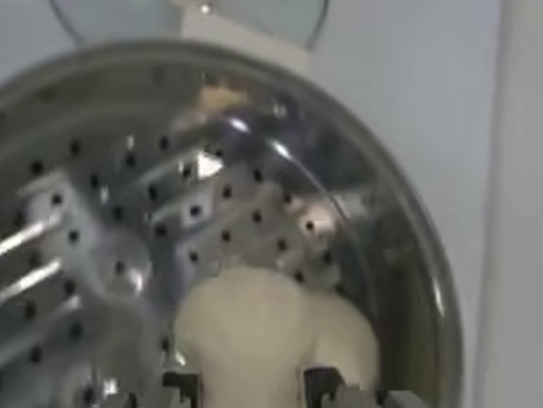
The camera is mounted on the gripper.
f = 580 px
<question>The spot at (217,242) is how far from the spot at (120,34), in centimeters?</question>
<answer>26.1 cm</answer>
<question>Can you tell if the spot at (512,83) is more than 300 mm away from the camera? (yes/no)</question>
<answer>yes</answer>
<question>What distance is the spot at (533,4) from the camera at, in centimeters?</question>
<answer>67.7 cm</answer>
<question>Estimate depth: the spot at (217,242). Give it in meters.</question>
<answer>0.350 m</answer>
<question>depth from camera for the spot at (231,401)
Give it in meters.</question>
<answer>0.220 m</answer>
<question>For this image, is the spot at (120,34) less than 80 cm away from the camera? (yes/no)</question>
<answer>yes</answer>
